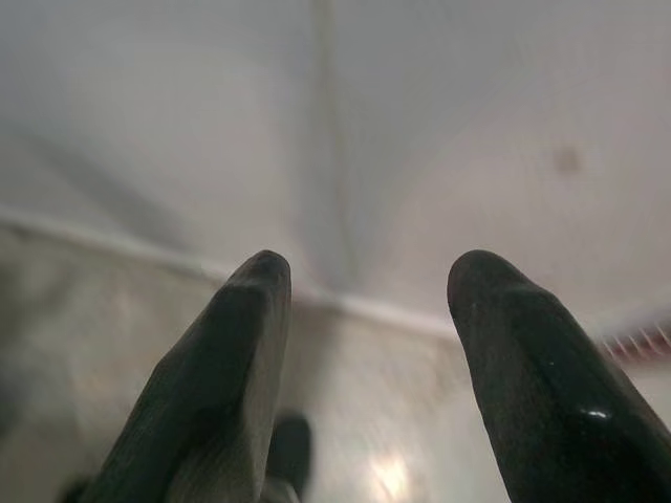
(1) How far is the surface at [255, 321] away from the surface at [282, 97]?
Solution: Approx. 221 millimetres
(2) Who's closer to the camera, the surface at [37, 277] or the surface at [277, 261]?
Solution: The surface at [277, 261]
(3) Looking at this photo, is the surface at [186, 17] or the surface at [613, 192] farther from where the picture was taken?
Solution: The surface at [613, 192]
(4) In terms of distance from the camera, does the surface at [282, 97] exceed the surface at [66, 300]?
Solution: No
(5) Report the depth value at the surface at [255, 321].
Solution: Approx. 68 millimetres
